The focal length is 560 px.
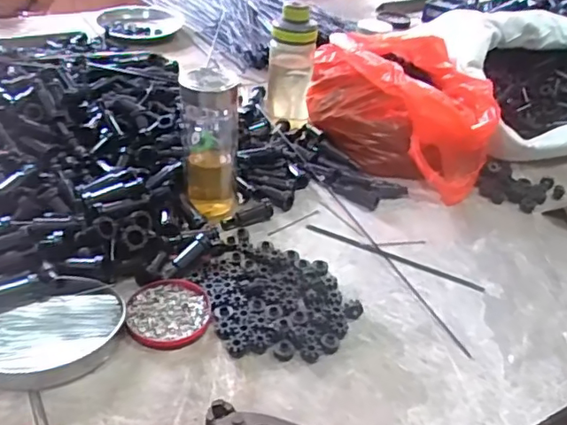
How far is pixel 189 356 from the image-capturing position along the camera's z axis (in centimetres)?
51.8

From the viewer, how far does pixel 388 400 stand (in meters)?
0.50

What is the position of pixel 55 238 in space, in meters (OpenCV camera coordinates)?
(-0.229, 0.026, 0.565)

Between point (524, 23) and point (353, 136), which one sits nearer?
point (353, 136)

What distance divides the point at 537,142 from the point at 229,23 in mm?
651

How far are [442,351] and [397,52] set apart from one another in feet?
1.83

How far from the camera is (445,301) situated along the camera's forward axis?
1.958 feet

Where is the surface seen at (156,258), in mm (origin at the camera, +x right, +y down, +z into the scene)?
(-137, 50, 606)

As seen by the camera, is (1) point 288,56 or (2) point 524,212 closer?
(2) point 524,212

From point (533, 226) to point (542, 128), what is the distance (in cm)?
23.2

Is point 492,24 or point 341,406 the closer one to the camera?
point 341,406

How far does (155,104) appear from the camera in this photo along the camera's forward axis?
2.726 feet

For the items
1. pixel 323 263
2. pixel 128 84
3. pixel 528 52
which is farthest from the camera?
pixel 528 52

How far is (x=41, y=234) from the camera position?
55.8cm

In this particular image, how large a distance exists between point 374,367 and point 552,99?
2.119ft

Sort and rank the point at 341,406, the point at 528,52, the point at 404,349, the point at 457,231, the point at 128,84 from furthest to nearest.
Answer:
1. the point at 528,52
2. the point at 128,84
3. the point at 457,231
4. the point at 404,349
5. the point at 341,406

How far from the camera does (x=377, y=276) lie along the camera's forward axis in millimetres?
627

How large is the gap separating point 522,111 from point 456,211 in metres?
0.30

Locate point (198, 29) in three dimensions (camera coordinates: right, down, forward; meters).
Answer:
(-0.181, -0.388, 1.193)

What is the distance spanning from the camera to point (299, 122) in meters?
0.86

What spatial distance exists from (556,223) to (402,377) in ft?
1.15

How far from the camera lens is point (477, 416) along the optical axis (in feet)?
1.61

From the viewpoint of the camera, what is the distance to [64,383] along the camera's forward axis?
48.3 centimetres
